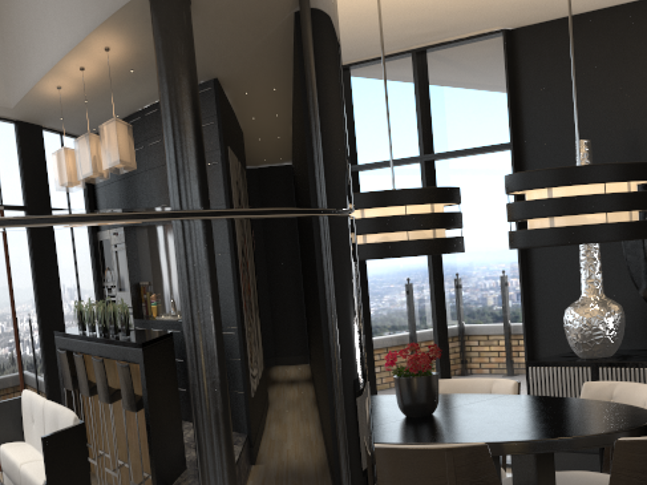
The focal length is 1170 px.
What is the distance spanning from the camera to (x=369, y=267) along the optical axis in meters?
8.23

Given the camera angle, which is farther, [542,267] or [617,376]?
[542,267]

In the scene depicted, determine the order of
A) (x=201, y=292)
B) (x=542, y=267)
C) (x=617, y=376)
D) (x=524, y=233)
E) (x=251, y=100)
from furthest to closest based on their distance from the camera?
1. (x=542, y=267)
2. (x=617, y=376)
3. (x=524, y=233)
4. (x=251, y=100)
5. (x=201, y=292)

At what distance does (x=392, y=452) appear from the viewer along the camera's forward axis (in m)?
3.82

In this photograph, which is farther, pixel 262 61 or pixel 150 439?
pixel 262 61

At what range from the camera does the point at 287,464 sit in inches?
44.5

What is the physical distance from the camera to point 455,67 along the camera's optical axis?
7616 millimetres

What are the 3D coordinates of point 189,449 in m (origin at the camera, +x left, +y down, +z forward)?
(0.12, 0.18, 1.04)

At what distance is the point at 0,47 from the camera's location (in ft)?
3.18

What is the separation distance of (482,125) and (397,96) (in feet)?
2.45

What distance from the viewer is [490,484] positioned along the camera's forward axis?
12.3 feet

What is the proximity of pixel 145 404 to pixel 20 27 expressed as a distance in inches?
12.6

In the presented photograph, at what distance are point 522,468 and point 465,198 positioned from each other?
3.48 metres

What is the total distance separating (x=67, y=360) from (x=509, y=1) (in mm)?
5833

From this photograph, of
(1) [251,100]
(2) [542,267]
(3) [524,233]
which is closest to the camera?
(1) [251,100]

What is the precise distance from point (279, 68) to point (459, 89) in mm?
6541

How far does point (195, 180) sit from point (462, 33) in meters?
6.49

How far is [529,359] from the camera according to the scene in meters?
7.25

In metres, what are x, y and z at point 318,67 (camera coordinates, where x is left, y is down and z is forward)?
(0.00, -0.18, 1.25)

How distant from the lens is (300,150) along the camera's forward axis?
1195 mm

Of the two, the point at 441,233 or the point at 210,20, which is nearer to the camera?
the point at 210,20

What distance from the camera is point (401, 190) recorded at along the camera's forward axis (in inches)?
178

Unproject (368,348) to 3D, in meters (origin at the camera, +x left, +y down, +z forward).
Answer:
(-0.32, 0.75, 8.28)
